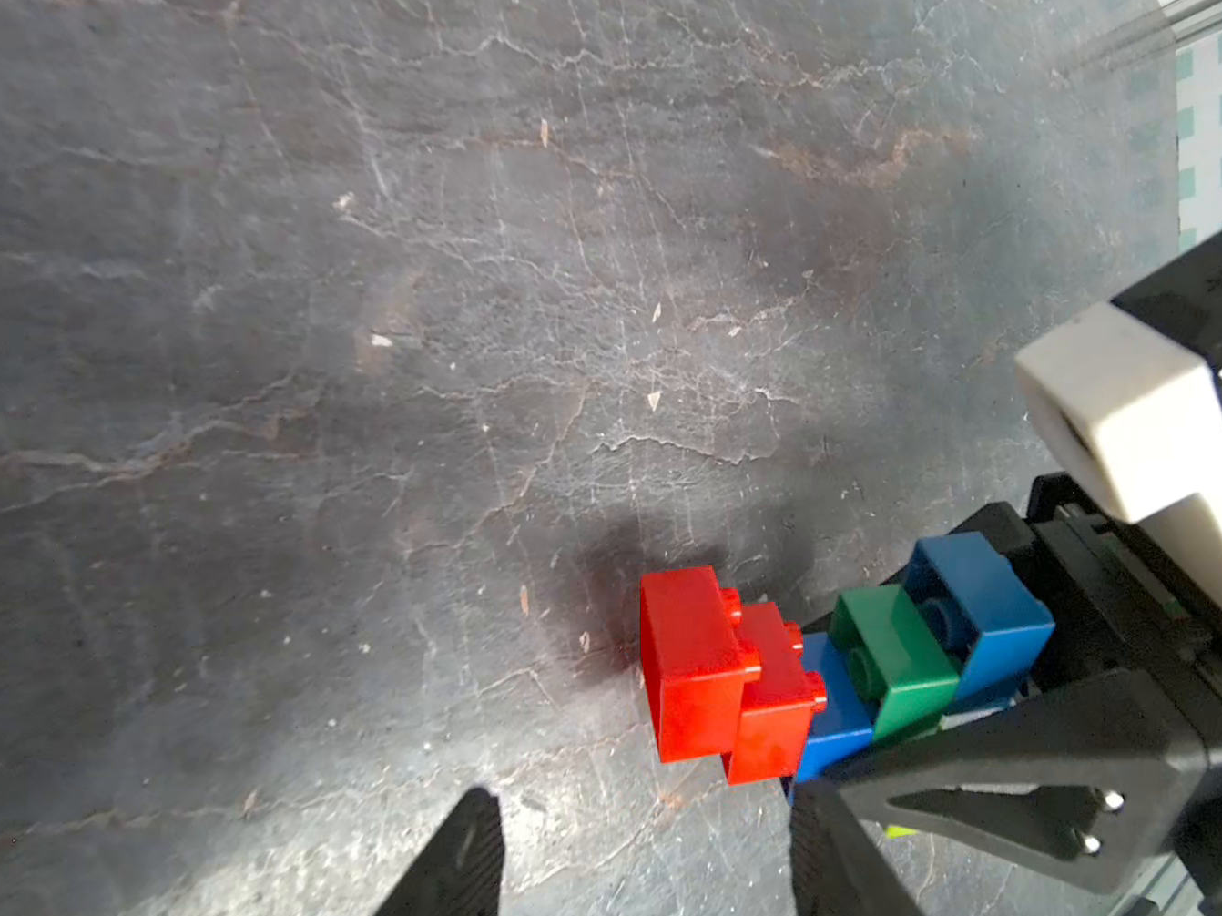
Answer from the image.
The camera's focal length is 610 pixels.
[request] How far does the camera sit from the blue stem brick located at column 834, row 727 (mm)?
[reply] The depth is 160 mm.
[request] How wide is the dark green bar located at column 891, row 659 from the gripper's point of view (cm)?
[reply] My estimate is 2.4 cm.
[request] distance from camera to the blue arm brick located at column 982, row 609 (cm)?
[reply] The blue arm brick located at column 982, row 609 sits about 15.7 cm away.
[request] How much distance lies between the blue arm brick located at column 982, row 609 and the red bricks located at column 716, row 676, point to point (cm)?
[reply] About 7.5 cm apart.
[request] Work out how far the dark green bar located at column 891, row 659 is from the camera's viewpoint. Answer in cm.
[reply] Roughly 16.0 cm from the viewpoint.
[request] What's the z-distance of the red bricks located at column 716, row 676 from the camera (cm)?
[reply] 13.8 cm from the camera.
